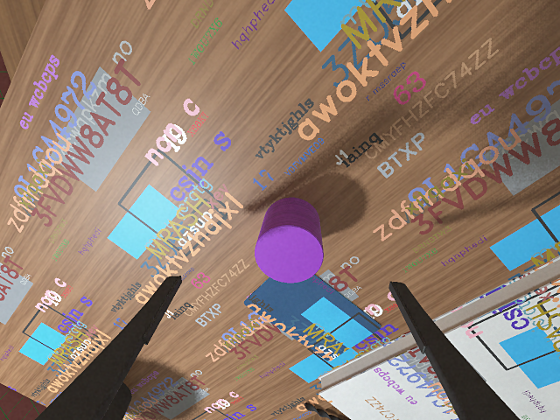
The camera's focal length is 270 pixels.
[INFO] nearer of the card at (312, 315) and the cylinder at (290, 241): the cylinder
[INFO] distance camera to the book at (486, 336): 17.0cm
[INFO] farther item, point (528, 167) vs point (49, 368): point (49, 368)
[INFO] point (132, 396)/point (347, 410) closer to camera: point (347, 410)
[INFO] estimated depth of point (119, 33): 12.8cm
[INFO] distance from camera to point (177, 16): 12.3cm
